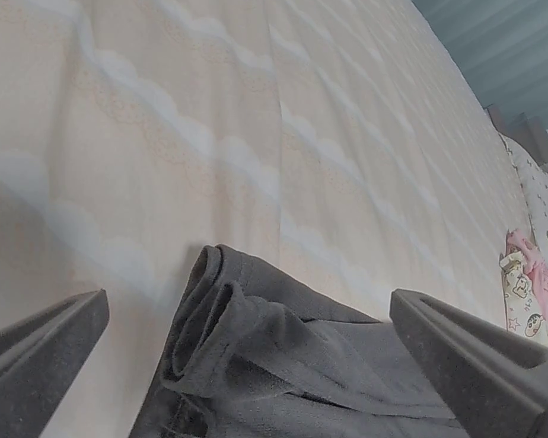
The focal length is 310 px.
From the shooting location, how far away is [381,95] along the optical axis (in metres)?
0.344

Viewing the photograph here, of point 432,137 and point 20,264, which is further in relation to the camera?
point 432,137

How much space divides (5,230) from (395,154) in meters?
0.335

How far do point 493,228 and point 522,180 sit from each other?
0.852 m

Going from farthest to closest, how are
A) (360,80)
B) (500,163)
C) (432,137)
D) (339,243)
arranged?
(500,163), (432,137), (360,80), (339,243)

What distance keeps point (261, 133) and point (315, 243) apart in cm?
7.8

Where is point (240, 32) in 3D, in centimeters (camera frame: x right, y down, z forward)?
(-2.3, -13.6, 19.9)

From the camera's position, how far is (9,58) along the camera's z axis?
0.303ft

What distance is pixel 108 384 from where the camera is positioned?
10.5cm

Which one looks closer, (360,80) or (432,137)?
(360,80)

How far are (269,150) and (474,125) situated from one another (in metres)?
0.915

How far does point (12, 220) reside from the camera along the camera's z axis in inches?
3.55

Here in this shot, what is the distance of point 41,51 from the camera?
10.2 cm

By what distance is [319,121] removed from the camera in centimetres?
23.8

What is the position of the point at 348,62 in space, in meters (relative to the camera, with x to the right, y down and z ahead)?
(0.086, -0.170, 0.309)

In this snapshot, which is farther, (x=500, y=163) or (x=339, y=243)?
(x=500, y=163)

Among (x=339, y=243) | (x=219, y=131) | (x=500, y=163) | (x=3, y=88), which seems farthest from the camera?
(x=500, y=163)

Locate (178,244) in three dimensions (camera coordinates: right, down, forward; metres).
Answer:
(-0.043, 0.013, 0.138)

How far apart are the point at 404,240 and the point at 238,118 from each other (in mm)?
201

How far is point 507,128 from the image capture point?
1.623m

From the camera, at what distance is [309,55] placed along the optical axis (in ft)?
0.847

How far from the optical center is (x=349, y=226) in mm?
230
